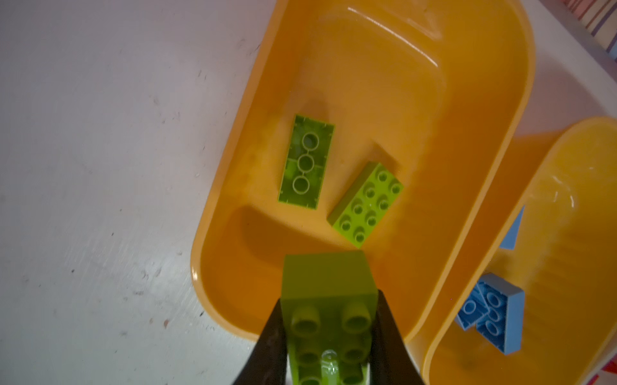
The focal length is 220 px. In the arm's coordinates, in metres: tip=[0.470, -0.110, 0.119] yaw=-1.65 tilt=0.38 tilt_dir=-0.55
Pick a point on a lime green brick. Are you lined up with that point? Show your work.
Lime green brick: pixel (328, 293)
Where the gripper would land: (309, 313)
Gap right in the picture ≈ 0.003 m
Gap up in the picture ≈ 0.020 m
Picture right, in the arm's axes = (cos(yaw), sin(yaw)) = (cos(-1.65), sin(-1.65)) = (-0.079, -0.997)
Picture up, in the arm's axes = (-sin(yaw), cos(yaw)) = (0.997, -0.079)
Move = gap right × picture right + gap up × picture up = 0.003 × (-0.079, -0.997) + 0.020 × (0.997, -0.079) = (0.020, -0.005) m
New position = tip + move = (0.470, -0.110) + (0.020, -0.005) = (0.490, -0.115) m
Distance to move = √(0.020² + (-0.005)²) = 0.021 m
Lined up (within 0.02 m)? 0.021 ≥ 0.02, so no
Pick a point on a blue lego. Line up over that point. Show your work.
Blue lego: pixel (500, 325)
Where the gripper would land: (309, 313)
Gap right in the picture ≈ 0.213 m
Gap up in the picture ≈ -0.098 m
Picture right, in the arm's axes = (cos(yaw), sin(yaw)) = (cos(-1.65), sin(-1.65)) = (-0.079, -0.997)
Picture up, in the arm's axes = (-sin(yaw), cos(yaw)) = (0.997, -0.079)
Move = gap right × picture right + gap up × picture up = 0.213 × (-0.079, -0.997) + (-0.098) × (0.997, -0.079) = (-0.115, -0.205) m
New position = tip + move = (0.470, -0.110) + (-0.115, -0.205) = (0.355, -0.315) m
Distance to move = √((-0.115)² + (-0.205)²) = 0.235 m
Lined up already (within 0.02 m)? 0.235 ≥ 0.02, so no
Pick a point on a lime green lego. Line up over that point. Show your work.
Lime green lego: pixel (376, 189)
Where the gripper would land: (309, 313)
Gap right in the picture ≈ 0.072 m
Gap up in the picture ≈ 0.039 m
Picture right, in the arm's axes = (cos(yaw), sin(yaw)) = (cos(-1.65), sin(-1.65)) = (-0.079, -0.997)
Picture up, in the arm's axes = (-sin(yaw), cos(yaw)) = (0.997, -0.079)
Move = gap right × picture right + gap up × picture up = 0.072 × (-0.079, -0.997) + 0.039 × (0.997, -0.079) = (0.033, -0.075) m
New position = tip + move = (0.470, -0.110) + (0.033, -0.075) = (0.503, -0.185) m
Distance to move = √(0.033² + (-0.075)²) = 0.082 m
Lined up already (within 0.02 m)? 0.082 ≥ 0.02, so no
